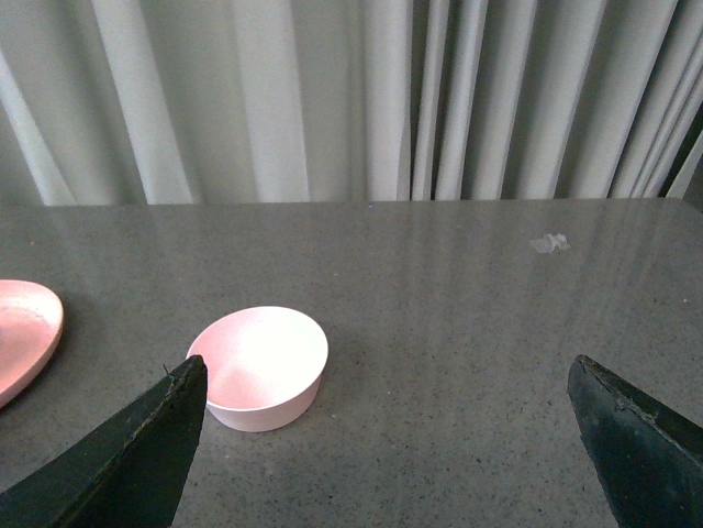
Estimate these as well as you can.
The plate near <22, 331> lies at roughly 0.449 metres from the camera.
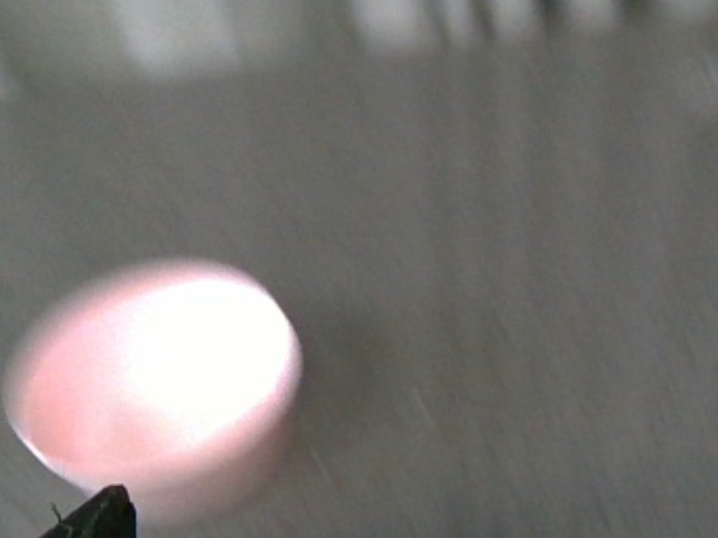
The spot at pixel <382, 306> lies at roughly 0.454 metres from the camera.
